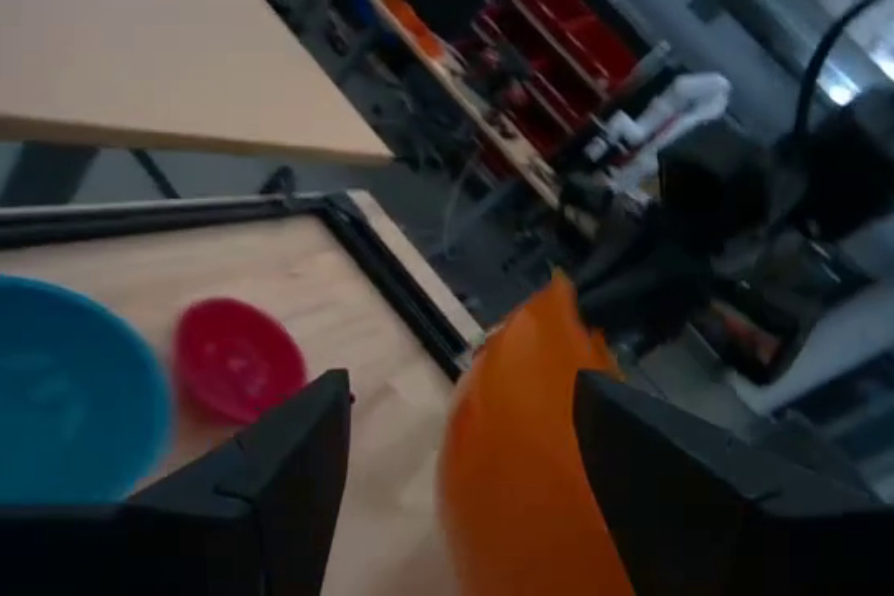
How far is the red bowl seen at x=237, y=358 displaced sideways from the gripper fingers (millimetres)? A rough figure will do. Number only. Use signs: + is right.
-168
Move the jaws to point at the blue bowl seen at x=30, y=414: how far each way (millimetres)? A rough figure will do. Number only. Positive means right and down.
[-252, 120]
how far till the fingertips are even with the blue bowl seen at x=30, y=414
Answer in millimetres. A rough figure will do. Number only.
185
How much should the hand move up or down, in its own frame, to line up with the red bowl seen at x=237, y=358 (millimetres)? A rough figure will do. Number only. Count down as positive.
143
